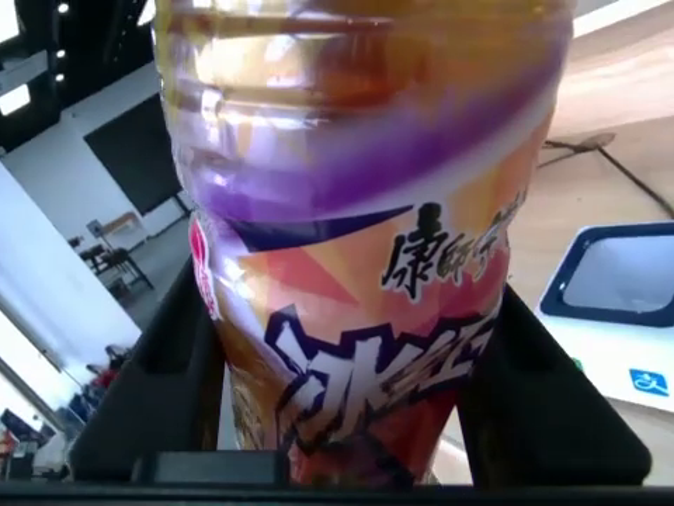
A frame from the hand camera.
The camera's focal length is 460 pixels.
Tell me how far into the scene point column 673, row 446 sits, measured from the camera. No need to be exact.
28 centimetres, roughly.
Point column 398, row 224: less than 10 centimetres from camera? True or false?
true
how far away is point column 31, row 271 from the camera in this shot
No need to be exact.
It's about 286 centimetres away.
Give me the depth of point column 617, row 76. No need to be exact.
About 60 centimetres.
